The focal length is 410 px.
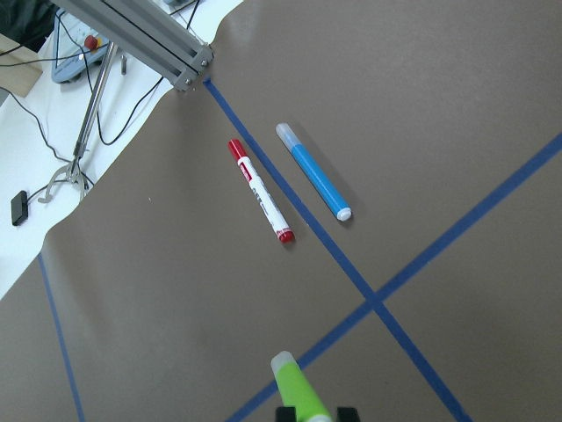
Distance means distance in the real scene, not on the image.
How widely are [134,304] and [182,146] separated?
0.21 meters

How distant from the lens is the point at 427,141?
0.37 metres

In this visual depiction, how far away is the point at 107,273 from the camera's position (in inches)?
22.06

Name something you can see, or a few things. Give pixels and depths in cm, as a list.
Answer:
- aluminium post (150, 36): 47.8 cm

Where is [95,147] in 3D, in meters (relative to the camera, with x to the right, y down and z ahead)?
(-0.387, -0.130, 0.842)

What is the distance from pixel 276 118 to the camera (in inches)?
18.40

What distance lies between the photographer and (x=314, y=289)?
0.39 metres

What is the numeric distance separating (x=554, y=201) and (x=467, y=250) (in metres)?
0.07

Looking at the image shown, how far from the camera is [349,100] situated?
0.42 m

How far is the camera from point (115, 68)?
34.34 inches

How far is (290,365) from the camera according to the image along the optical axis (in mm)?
214

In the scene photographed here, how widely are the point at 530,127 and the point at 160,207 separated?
422 mm

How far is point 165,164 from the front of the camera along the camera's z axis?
1.801 ft

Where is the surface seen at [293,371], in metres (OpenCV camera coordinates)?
(0.006, 0.082, 0.204)

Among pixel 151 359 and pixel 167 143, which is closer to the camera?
pixel 151 359

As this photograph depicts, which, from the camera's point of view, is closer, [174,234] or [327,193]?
[327,193]

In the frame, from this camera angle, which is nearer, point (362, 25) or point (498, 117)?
point (498, 117)

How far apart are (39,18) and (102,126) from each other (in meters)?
0.69
